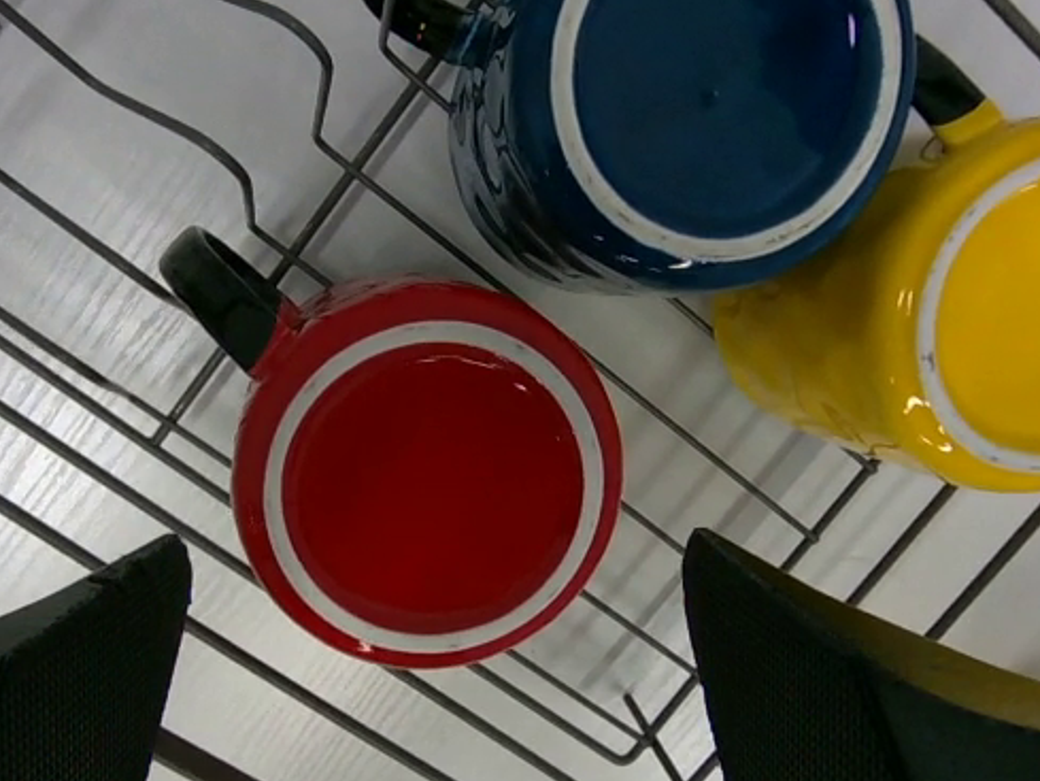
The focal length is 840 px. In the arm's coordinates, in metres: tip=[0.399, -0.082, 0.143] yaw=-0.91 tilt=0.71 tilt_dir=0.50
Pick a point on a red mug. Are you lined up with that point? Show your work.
Red mug: at (428, 464)
Going straight down, the gripper lands at: (415, 519)
Offset right in the image ~ 0.003 m
Offset up in the image ~ 0.012 m
Image right, in the arm's axes = (cos(yaw), sin(yaw)) = (cos(-0.91), sin(-0.91)) = (0.614, -0.790)
Image up, in the arm's axes = (-sin(yaw), cos(yaw)) = (0.790, 0.614)
Move = offset right * image right + offset up * image up = 0.003 * (0.614, -0.790) + 0.012 * (0.790, 0.614) = (0.011, 0.005) m
Goal = tip + move = (0.399, -0.082) + (0.011, 0.005) = (0.410, -0.077) m
Distance to move = sqrt(0.011**2 + 0.005**2) = 0.012 m
Lined up (within 0.02 m)? 0.012 < 0.02, so yes
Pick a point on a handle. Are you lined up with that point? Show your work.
Handle: at (951, 103)
Going straight down, the gripper lands at: (415, 519)
Offset right in the image ~ 0.118 m
Offset up in the image ~ 0.086 m
Image right, in the arm's axes = (cos(yaw), sin(yaw)) = (cos(-0.91), sin(-0.91)) = (0.614, -0.790)
Image up, in the arm's axes = (-sin(yaw), cos(yaw)) = (0.790, 0.614)
Move = offset right * image right + offset up * image up = 0.118 * (0.614, -0.790) + 0.086 * (0.790, 0.614) = (0.140, -0.040) m
Goal = tip + move = (0.399, -0.082) + (0.140, -0.040) = (0.539, -0.122) m
Distance to move = sqrt(0.140**2 + (-0.040)**2) = 0.146 m
Lined up (within 0.02 m)? 0.146 >= 0.02, so no
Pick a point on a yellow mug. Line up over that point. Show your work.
Yellow mug: at (938, 345)
Going straight down, the gripper lands at: (415, 519)
Offset right in the image ~ 0.112 m
Offset up in the image ~ 0.035 m
Image right, in the arm's axes = (cos(yaw), sin(yaw)) = (cos(-0.91), sin(-0.91)) = (0.614, -0.790)
Image up, in the arm's axes = (-sin(yaw), cos(yaw)) = (0.790, 0.614)
Move = offset right * image right + offset up * image up = 0.112 * (0.614, -0.790) + 0.035 * (0.790, 0.614) = (0.096, -0.067) m
Goal = tip + move = (0.399, -0.082) + (0.096, -0.067) = (0.495, -0.149) m
Distance to move = sqrt(0.096**2 + (-0.067)**2) = 0.117 m
Lined up already (within 0.02 m)? 0.117 >= 0.02, so no
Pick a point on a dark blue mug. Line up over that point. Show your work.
Dark blue mug: at (683, 103)
Going straight down, the gripper lands at: (415, 519)
Offset right in the image ~ 0.052 m
Offset up in the image ~ 0.082 m
Image right, in the arm's axes = (cos(yaw), sin(yaw)) = (cos(-0.91), sin(-0.91)) = (0.614, -0.790)
Image up, in the arm's axes = (-sin(yaw), cos(yaw)) = (0.790, 0.614)
Move = offset right * image right + offset up * image up = 0.052 * (0.614, -0.790) + 0.082 * (0.790, 0.614) = (0.097, 0.009) m
Goal = tip + move = (0.399, -0.082) + (0.097, 0.009) = (0.496, -0.073) m
Distance to move = sqrt(0.097**2 + 0.009**2) = 0.097 m
Lined up already (within 0.02 m)? 0.097 >= 0.02, so no
